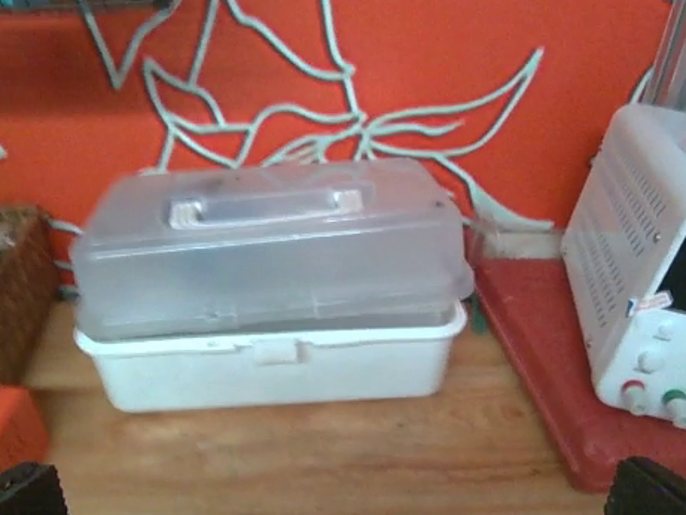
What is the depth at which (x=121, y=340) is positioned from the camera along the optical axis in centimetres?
37.7

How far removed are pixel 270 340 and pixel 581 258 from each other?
0.254 m

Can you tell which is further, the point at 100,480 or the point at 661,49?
the point at 661,49

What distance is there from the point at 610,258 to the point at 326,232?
0.195 metres

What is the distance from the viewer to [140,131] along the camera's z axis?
50.3 centimetres

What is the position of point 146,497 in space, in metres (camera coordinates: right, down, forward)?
(-0.125, 0.153, 0.357)

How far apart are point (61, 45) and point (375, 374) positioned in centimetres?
35.9

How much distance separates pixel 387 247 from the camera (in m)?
0.372

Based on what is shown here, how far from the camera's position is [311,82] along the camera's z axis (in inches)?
19.34

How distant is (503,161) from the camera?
536mm

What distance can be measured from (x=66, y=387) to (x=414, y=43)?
15.30 inches

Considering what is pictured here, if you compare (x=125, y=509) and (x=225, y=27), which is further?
(x=225, y=27)

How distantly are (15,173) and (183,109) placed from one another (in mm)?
166

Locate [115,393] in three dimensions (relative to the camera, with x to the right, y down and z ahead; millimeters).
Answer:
(-162, 97, 402)

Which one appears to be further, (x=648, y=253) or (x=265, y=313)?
(x=265, y=313)

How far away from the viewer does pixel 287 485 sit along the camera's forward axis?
367 millimetres

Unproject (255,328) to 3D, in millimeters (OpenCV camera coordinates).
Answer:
(-59, 47, 383)

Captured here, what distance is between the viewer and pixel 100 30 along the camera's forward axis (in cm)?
46.0

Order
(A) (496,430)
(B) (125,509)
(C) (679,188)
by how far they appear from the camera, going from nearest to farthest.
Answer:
(C) (679,188), (B) (125,509), (A) (496,430)

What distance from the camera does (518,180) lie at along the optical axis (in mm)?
546

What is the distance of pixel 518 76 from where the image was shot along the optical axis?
49.7 cm

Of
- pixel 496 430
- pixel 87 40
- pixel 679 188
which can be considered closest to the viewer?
pixel 679 188

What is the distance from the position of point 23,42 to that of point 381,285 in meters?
0.347
